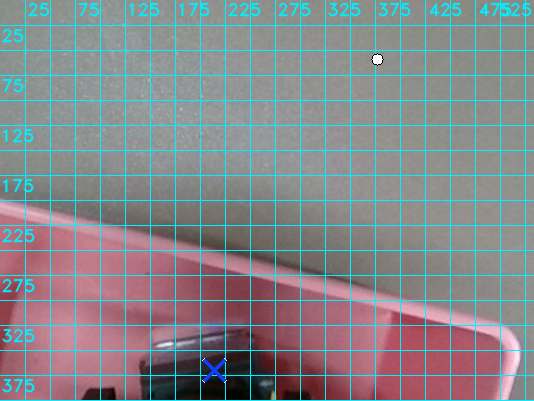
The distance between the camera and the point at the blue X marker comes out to 17.8 centimeters.
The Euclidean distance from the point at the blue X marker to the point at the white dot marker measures 11.6 centimeters.
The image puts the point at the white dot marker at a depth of 21.1 centimeters.
